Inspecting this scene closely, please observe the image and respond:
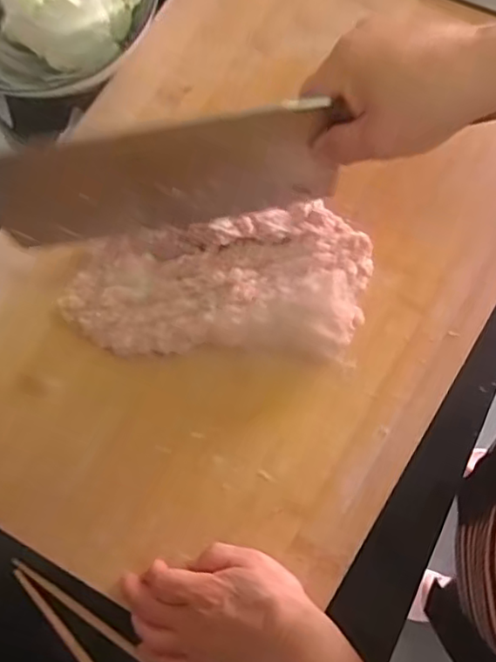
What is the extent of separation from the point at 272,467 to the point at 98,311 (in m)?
0.177

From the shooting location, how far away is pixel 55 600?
0.484 metres

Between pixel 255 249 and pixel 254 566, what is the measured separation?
240mm

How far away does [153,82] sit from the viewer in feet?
1.971

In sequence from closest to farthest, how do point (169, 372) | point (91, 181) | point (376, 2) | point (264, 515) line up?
1. point (91, 181)
2. point (264, 515)
3. point (169, 372)
4. point (376, 2)

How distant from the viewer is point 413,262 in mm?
510

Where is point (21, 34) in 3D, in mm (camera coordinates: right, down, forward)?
(-177, -233, 568)

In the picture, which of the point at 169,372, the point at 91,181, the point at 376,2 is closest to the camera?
the point at 91,181

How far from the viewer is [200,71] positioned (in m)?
0.592

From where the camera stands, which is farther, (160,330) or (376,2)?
(376,2)

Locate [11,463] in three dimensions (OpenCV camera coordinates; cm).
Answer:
(-18.1, 10.6, 50.8)

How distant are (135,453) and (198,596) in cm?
13.1

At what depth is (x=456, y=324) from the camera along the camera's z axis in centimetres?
49.3

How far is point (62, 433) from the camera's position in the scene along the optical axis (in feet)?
1.687

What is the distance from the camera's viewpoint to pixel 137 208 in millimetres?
410

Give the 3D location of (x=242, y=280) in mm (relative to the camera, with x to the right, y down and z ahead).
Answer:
(-2, -37, 500)

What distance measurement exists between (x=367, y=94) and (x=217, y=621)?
13.32 inches

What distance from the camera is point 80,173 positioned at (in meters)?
0.375

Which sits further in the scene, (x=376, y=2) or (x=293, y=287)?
(x=376, y=2)

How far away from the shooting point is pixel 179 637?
0.421m

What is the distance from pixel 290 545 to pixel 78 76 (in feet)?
1.409

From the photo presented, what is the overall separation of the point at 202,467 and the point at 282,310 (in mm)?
137

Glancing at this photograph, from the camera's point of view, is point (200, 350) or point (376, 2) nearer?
point (200, 350)
